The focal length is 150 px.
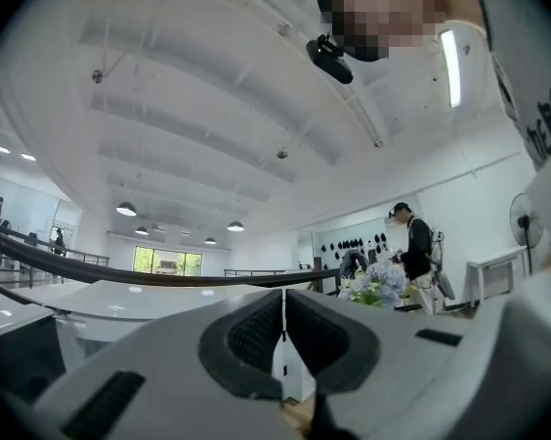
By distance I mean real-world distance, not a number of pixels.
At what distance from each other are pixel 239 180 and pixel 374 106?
370.3cm

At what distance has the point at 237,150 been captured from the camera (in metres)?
3.220

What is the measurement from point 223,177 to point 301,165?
2231 millimetres

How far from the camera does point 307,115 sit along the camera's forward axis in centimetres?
231.0

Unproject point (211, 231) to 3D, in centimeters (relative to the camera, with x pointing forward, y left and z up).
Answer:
(618.8, 280.5, -52.6)

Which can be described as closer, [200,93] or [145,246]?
[200,93]

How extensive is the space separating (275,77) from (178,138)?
2321mm

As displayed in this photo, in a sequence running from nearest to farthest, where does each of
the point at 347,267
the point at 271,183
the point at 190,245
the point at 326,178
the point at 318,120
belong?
the point at 347,267, the point at 318,120, the point at 326,178, the point at 271,183, the point at 190,245

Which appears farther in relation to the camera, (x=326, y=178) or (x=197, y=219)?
(x=197, y=219)

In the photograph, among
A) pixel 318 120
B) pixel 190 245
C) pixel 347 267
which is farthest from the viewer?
pixel 190 245

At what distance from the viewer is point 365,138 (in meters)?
2.484

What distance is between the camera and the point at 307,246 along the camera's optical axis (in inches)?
215.11

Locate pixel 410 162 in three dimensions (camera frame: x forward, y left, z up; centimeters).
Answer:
(214.0, -266.3, 112.1)

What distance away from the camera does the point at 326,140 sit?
285.0cm

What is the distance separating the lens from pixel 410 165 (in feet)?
7.024

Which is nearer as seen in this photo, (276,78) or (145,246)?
(276,78)

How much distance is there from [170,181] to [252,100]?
11.225ft

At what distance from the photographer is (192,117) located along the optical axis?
7.434 ft

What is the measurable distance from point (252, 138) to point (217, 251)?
190.22 inches

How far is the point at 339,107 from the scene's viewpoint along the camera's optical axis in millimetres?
2051

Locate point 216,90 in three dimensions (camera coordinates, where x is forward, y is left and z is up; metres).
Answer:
(1.692, 0.914, 1.956)

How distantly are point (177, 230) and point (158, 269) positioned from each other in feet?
5.668

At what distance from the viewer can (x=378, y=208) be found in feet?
10.775
